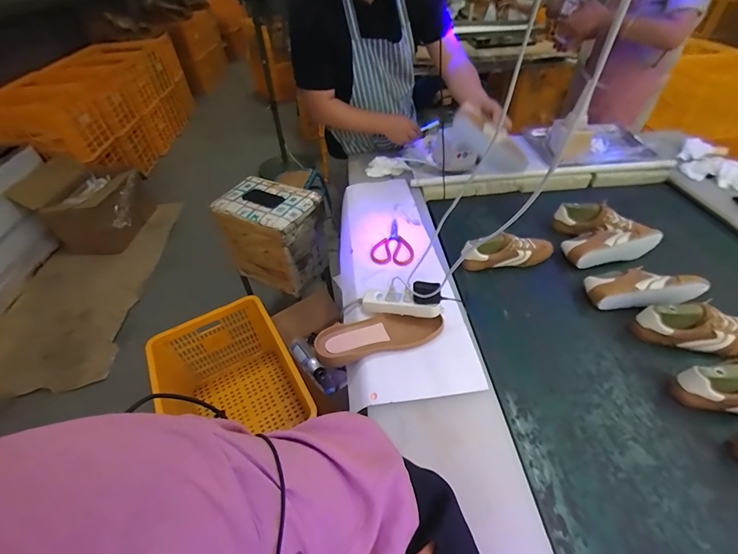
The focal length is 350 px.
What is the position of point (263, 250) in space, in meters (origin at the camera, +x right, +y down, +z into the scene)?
(-0.410, -0.103, 1.348)

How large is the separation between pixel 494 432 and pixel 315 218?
100.6 centimetres

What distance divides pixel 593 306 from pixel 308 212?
942 millimetres

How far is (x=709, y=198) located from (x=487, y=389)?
107.7cm

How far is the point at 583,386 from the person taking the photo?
700 millimetres

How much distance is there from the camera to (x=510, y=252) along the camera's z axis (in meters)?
0.901

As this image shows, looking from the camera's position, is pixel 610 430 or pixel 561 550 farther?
pixel 610 430

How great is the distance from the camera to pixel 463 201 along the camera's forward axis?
1.186 meters

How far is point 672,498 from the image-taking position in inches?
22.33

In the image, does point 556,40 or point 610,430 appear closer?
point 610,430

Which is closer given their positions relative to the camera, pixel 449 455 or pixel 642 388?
pixel 449 455

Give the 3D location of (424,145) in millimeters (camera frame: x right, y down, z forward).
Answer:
(207, -497, 1305)

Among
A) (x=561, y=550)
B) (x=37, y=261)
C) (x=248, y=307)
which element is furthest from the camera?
(x=37, y=261)

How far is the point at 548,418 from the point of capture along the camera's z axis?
2.149ft

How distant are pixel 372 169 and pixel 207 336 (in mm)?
948

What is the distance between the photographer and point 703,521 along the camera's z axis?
54.3cm

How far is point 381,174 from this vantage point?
1216mm

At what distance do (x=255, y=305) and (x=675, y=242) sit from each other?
1503 mm

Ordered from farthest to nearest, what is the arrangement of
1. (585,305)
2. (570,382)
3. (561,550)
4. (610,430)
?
(585,305) → (570,382) → (610,430) → (561,550)

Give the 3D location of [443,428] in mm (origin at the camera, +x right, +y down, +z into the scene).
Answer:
(125, 256, 584)

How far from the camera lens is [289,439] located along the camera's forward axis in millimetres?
238

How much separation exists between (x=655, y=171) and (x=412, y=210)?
88.1 cm

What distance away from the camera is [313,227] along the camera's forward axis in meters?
1.372
